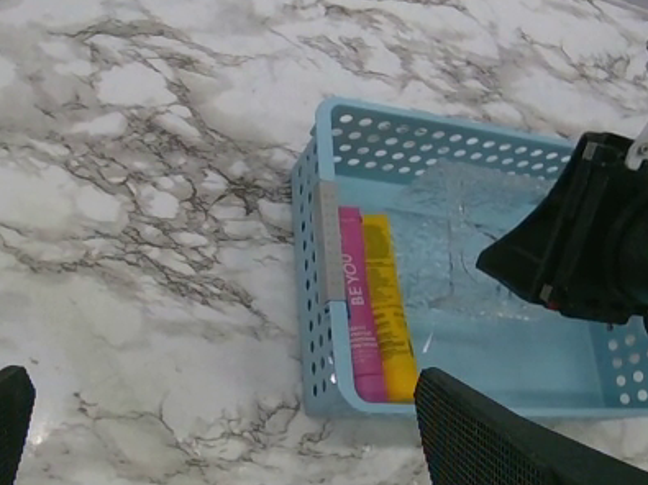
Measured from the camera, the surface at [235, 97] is 51 centimeters away.
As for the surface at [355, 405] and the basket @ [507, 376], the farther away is the basket @ [507, 376].
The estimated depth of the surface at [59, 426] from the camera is 36 centimeters.
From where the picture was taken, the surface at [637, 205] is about 35 centimeters away.
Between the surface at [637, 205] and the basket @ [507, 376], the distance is 20 centimeters.
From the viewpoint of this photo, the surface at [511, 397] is 51 centimeters away.
